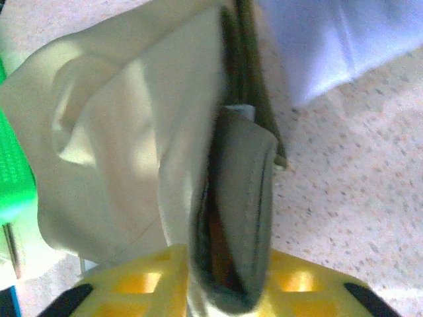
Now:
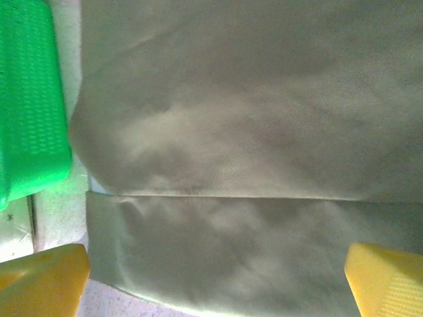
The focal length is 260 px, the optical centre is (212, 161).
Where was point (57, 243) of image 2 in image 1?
[36, 264]
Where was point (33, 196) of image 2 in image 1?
[9, 225]
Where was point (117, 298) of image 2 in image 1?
hidden
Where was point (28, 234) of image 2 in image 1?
[8, 260]
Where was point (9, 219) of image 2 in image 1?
out of view
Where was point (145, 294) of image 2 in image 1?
hidden
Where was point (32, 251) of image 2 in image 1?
[15, 277]
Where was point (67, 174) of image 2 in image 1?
[33, 198]
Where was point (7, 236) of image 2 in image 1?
out of view
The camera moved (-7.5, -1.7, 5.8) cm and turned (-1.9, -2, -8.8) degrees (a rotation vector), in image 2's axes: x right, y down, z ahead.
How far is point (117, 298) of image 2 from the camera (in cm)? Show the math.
Match in image 1: hidden, so can't triangulate
Depth by eye ≈ 33.7 cm
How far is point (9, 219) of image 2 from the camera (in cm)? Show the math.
Match in image 1: out of view, so can't triangulate
Depth by eye ≈ 49.5 cm
